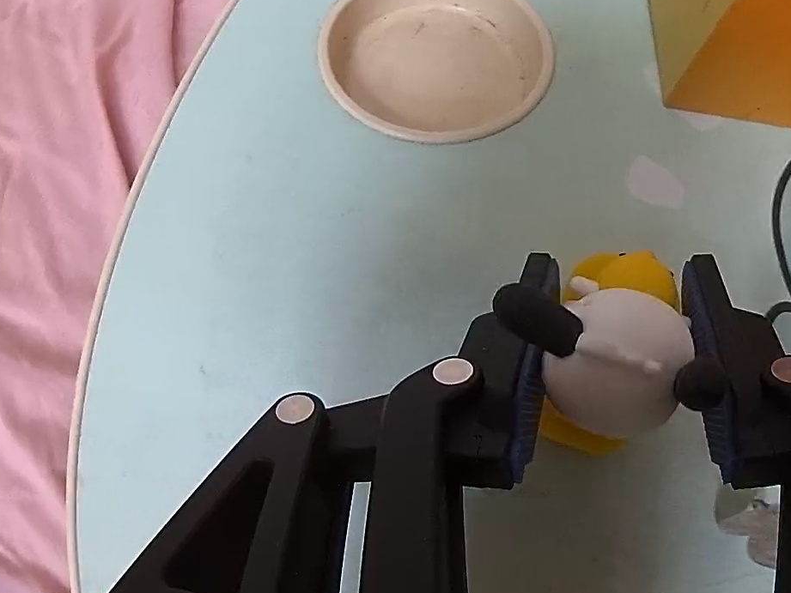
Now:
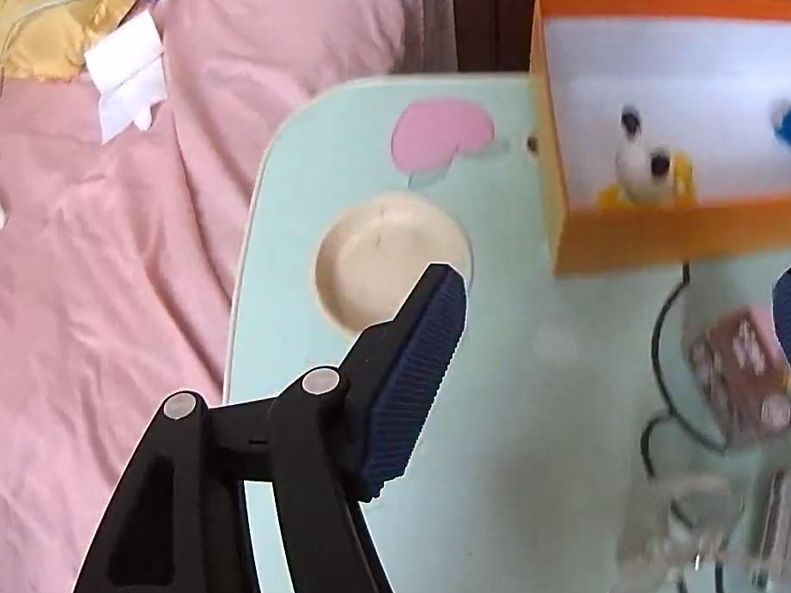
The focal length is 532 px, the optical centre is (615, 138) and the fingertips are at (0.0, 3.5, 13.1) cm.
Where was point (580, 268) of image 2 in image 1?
[697, 99]
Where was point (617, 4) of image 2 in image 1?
out of view
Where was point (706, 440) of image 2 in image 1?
out of view
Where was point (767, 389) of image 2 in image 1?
out of view
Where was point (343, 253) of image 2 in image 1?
[369, 31]
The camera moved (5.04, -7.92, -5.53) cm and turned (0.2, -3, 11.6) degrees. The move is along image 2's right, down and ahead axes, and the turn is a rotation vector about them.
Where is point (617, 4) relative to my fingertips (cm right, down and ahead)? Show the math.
In image 1: out of view, so can't triangulate
Depth by eye ≈ 27.1 cm
Right of the camera ≈ 0.1 cm
Down from the camera ≈ -7.0 cm
Offset = (right, down, depth) - fingertips = (0.1, -7.0, 27.1) - (0.0, 3.5, 13.1) = (0.1, -10.5, 14.0) cm
Is that point where the fingertips would close? no
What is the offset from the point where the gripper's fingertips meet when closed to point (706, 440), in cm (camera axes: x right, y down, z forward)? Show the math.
In image 1: out of view, so can't triangulate
Depth by eye ≈ 20.2 cm
Right of the camera ≈ 3.9 cm
Down from the camera ≈ 13.2 cm
Offset = (right, down, depth) - fingertips = (3.9, 13.2, 20.2) - (0.0, 3.5, 13.1) = (3.9, 9.7, 7.1) cm
Is that point where the fingertips would close? no
